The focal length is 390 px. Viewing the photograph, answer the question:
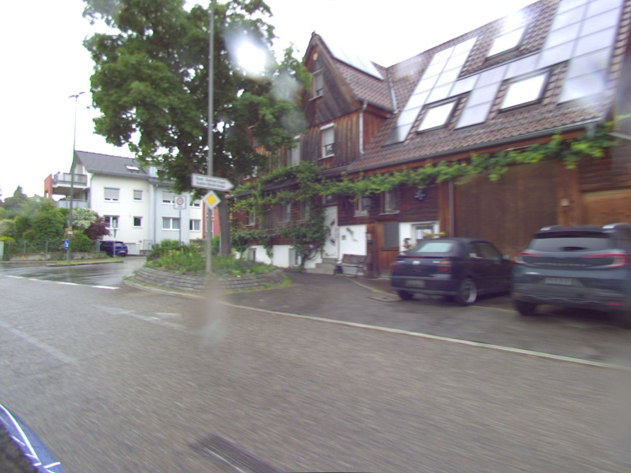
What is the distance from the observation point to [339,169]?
15403 millimetres

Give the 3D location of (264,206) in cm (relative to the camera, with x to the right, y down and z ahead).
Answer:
(-252, -143, 1964)

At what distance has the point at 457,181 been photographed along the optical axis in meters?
11.9

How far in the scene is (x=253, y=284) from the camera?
1082cm

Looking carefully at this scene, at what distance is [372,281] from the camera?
515 inches

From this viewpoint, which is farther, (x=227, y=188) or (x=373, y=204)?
(x=373, y=204)

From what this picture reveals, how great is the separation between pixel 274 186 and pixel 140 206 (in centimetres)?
2999

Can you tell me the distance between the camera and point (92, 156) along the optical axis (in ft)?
149

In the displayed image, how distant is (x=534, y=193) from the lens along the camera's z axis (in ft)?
33.5

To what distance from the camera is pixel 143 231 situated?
1707 inches

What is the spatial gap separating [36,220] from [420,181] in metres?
32.4

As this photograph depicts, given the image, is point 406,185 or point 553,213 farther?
point 406,185

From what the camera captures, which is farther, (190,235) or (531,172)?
(190,235)

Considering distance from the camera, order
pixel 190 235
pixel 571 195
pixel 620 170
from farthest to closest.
pixel 190 235
pixel 571 195
pixel 620 170

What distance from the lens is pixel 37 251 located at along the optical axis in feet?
105

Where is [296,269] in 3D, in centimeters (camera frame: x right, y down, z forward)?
(-86, 142, 1768)

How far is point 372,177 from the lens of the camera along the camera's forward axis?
13257 millimetres

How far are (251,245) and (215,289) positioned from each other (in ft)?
35.6

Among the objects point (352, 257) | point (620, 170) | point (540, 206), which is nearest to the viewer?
point (620, 170)

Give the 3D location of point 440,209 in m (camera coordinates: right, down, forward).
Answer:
(3.87, -0.81, 11.97)

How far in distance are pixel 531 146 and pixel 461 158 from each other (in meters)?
1.94

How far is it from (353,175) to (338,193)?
914mm

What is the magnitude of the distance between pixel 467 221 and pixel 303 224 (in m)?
7.19
